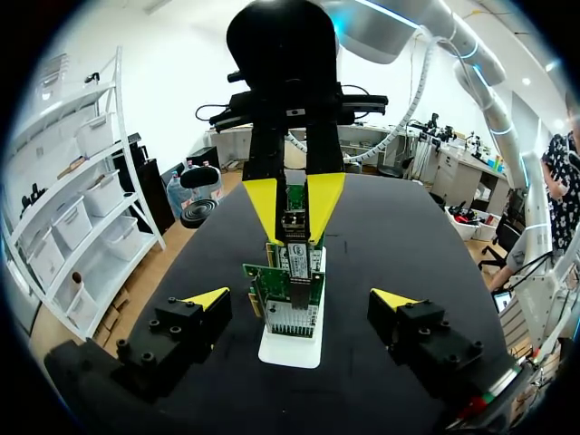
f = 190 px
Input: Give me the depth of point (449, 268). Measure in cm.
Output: 31 cm
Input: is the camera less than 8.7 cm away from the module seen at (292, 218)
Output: Nope
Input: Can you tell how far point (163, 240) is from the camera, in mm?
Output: 1394 mm
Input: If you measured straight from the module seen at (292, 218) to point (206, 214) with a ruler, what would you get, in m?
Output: 1.23 m
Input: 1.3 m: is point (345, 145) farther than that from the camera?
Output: Yep
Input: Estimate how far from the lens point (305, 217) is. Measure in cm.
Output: 11 cm
